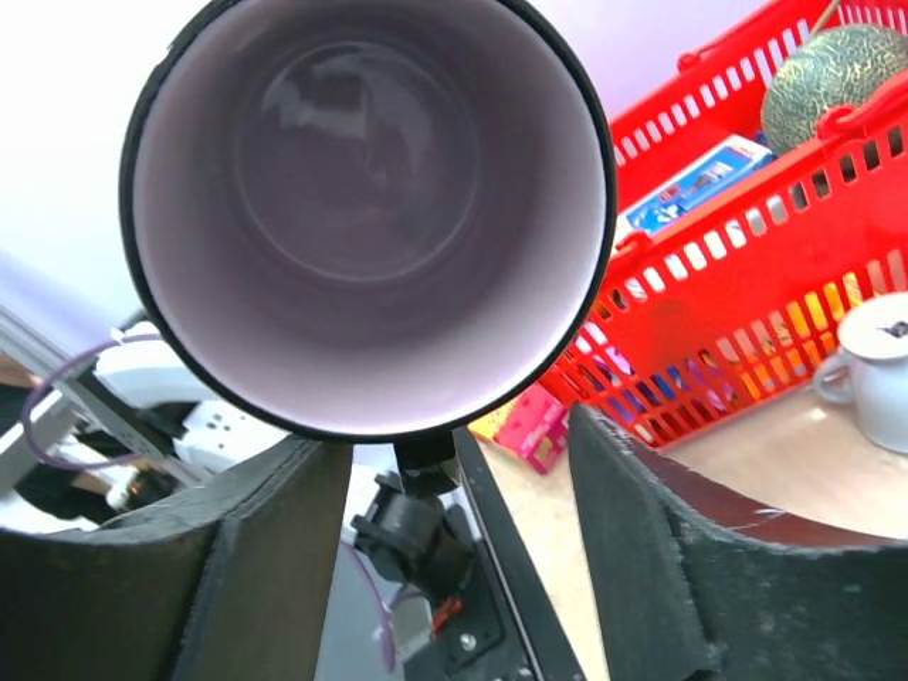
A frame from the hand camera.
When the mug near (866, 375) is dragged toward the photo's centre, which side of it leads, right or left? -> Left
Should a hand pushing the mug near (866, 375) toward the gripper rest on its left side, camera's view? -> No
